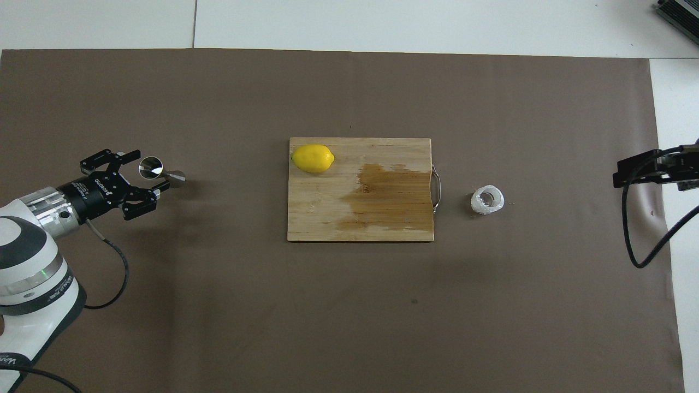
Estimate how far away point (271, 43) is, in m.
0.93
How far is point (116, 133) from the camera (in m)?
0.89
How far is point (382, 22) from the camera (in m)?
0.95
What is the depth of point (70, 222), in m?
0.63
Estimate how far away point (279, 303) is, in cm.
84.8
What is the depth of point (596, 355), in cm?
84.0
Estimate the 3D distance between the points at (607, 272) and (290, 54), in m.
0.91
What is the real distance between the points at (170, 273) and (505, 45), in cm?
97.7
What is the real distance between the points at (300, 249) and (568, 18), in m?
0.90
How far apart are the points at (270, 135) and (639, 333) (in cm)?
96.6
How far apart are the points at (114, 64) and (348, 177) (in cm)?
64.6
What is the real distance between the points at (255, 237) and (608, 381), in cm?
85.0
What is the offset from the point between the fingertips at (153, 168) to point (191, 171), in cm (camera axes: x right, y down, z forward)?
3.3, -0.3, 11.3
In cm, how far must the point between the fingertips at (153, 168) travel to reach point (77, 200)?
15.8
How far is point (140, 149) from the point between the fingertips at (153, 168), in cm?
15.9
